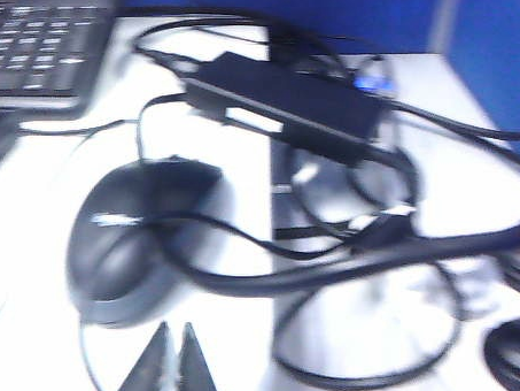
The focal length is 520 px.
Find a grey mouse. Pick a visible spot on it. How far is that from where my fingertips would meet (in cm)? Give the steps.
Where the fingertips would meet: pixel (174, 328), depth ~ 9.6 cm
Grey mouse: pixel (118, 275), depth ~ 20.6 cm
Ahead = object depth - fingertip depth = 20.6 - 9.6 = 11.0 cm
Right of the fingertips ~ -3.2 cm
Down from the fingertips ~ 2.2 cm
Total distance = sqrt(ahead**2 + right**2 + down**2) = sqrt(11.0**2 + (-3.2)**2 + 2.2**2) = 11.7 cm
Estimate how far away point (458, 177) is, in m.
0.40
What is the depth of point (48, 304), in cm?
22.4
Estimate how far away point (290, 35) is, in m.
0.56
